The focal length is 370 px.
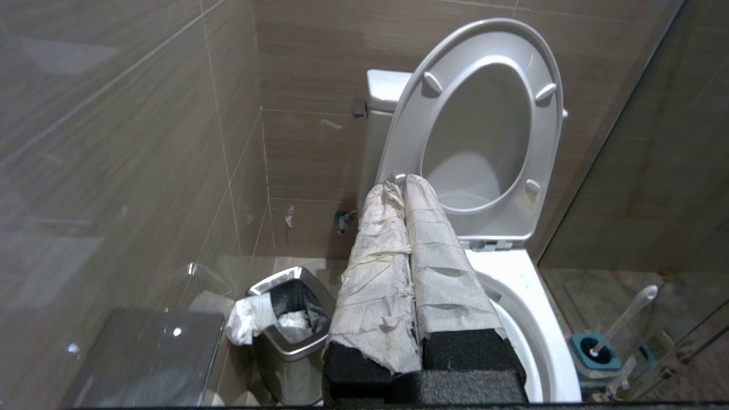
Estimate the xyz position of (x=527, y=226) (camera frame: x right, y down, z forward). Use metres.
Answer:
(0.378, 0.038, 0.841)

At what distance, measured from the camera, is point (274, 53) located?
0.89m

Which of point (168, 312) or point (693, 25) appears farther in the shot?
point (693, 25)

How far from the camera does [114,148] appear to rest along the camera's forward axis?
32.9 cm

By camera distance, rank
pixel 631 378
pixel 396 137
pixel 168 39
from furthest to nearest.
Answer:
pixel 631 378
pixel 396 137
pixel 168 39

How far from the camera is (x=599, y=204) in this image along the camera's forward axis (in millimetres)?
1123

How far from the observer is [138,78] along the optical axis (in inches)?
14.14

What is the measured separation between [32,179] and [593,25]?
107.9cm

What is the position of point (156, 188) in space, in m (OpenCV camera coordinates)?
(-0.231, -0.025, 0.413)

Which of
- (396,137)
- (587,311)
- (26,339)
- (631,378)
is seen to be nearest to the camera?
(26,339)

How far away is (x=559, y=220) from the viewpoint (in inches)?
47.99

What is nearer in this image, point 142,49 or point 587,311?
point 142,49

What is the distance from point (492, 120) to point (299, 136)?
0.53 m

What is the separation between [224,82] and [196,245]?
289mm

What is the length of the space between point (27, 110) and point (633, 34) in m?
1.16

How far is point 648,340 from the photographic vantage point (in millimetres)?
842

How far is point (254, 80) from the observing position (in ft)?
2.86

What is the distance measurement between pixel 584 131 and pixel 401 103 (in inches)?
25.98

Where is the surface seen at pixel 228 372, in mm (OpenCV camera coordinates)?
(-284, 343, 779)

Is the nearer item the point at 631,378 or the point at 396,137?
the point at 396,137

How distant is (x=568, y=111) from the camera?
99.7 centimetres

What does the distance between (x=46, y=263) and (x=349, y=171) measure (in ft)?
2.93

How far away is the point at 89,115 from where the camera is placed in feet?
0.95
